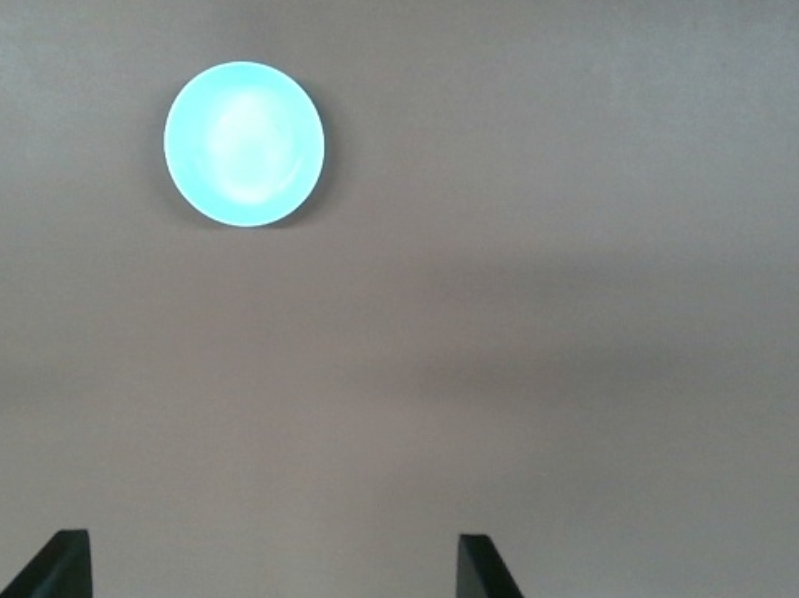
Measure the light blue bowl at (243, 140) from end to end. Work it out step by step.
Actual size ~ 12.3 cm
Opposite edges: (243, 62), (243, 226)
Size in the image = 226 - 62 = 164 px
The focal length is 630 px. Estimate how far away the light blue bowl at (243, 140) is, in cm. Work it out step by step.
Depth = focal length * actual size / size in the image = 630 * 12.3 / 164 = 47.2 cm
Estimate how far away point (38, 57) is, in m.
0.492
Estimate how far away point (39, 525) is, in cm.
60.2
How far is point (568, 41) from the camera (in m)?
0.501
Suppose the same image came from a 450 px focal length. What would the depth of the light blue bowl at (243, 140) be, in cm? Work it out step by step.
Depth = focal length * actual size / size in the image = 450 * 12.3 / 164 = 33.8 cm
